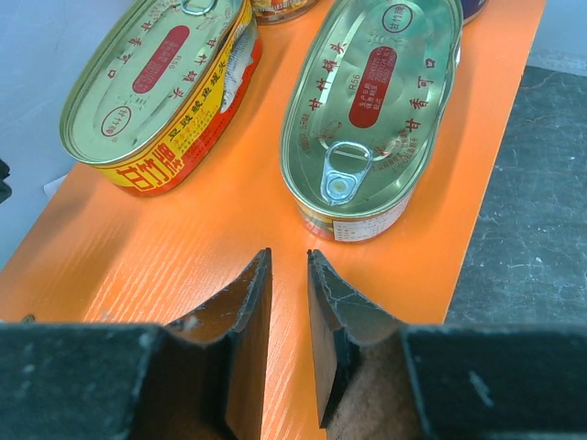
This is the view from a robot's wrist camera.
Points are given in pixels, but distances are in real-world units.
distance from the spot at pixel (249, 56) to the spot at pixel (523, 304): 477 mm
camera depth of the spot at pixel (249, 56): 218 mm
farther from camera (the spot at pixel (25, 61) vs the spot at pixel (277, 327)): The spot at pixel (25, 61)
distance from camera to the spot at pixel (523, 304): 479 mm
